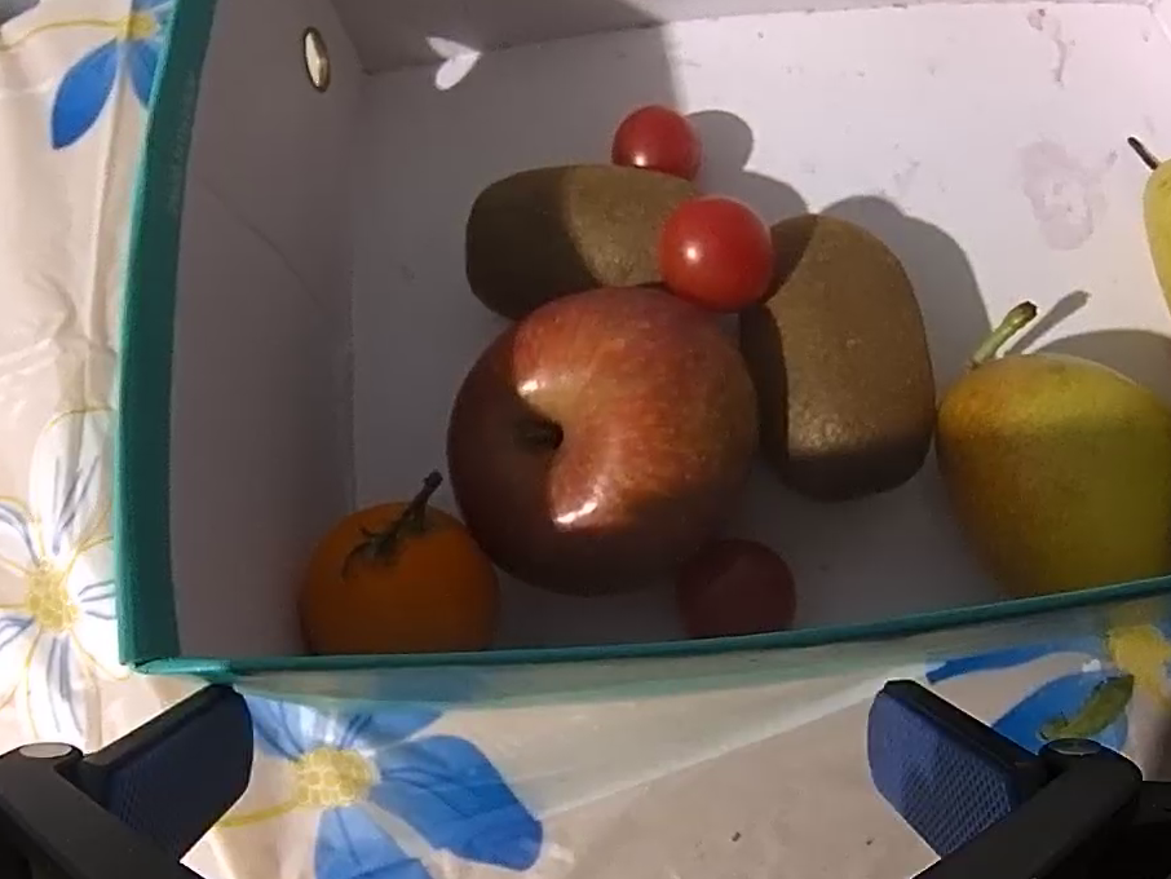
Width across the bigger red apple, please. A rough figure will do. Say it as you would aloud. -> Six centimetres.
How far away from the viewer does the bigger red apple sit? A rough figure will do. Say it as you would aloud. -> Nineteen centimetres.
